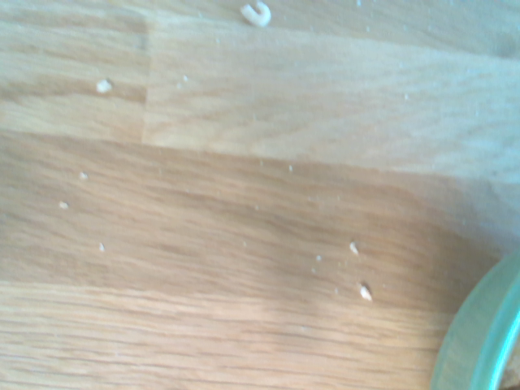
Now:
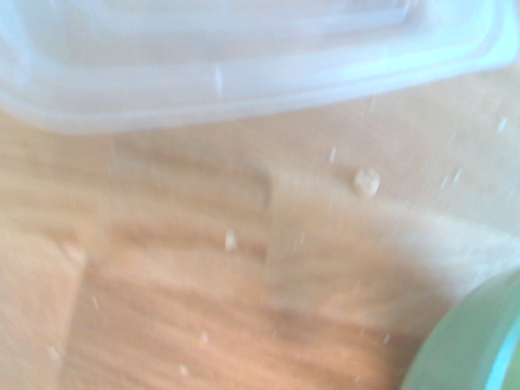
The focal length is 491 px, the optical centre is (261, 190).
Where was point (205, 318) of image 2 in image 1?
[84, 159]
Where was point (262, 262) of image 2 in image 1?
[142, 103]
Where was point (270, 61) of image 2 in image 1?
out of view
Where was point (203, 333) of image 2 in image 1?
[82, 173]
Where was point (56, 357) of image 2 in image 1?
out of view
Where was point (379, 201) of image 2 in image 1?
[276, 32]
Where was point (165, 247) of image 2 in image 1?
[37, 97]
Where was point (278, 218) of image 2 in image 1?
[157, 61]
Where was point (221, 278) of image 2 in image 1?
[98, 121]
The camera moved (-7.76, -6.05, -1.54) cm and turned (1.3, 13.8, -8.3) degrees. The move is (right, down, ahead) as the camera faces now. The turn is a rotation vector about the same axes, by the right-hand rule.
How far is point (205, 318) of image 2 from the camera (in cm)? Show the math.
Match in image 1: (84, 159)
Lens distortion: small
With the camera's turn undone = (84, 159) rotated by (-1.3, -13.8, 8.3) degrees = (-58, 129)
Parallax in x = -58 - 205 = -263 px
Pixels from centre = -58 - 261 = -319 px
Depth = (focal length * move right - pixels from centre * move ahead) / parallax = (491 * (-7.76) - (-319) * (-1.54)) / (-263) = (-3810.16 - 491.26) / (-263) = -4301.42 / (-263) = 16.4 cm
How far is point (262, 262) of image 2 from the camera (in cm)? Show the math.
Match in image 1: (142, 103)
Lens distortion: small
With the camera's turn undone = (142, 103) rotated by (-1.3, -13.8, 8.3) degrees = (22, 80)
Parallax in x = 22 - 262 = -240 px
Pixels from centre = 22 - 261 = -239 px
Depth = (focal length * move right - pixels from centre * move ahead) / parallax = (491 * (-7.76) - (-239) * (-1.54)) / (-240) = (-3810.16 - 368.06) / (-240) = -4178.22 / (-240) = 17.4 cm
